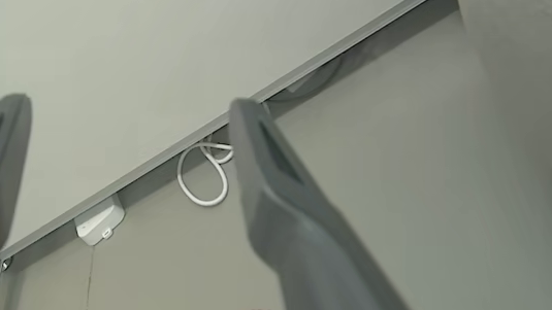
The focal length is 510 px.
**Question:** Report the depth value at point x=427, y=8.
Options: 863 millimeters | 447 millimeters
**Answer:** 863 millimeters

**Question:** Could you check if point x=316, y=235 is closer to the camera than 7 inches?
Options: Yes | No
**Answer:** Yes

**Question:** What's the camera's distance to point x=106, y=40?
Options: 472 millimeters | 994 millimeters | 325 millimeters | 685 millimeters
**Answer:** 685 millimeters

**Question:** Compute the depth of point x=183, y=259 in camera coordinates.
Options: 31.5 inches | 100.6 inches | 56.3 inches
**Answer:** 31.5 inches

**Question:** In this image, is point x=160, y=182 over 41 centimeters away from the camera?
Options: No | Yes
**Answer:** Yes

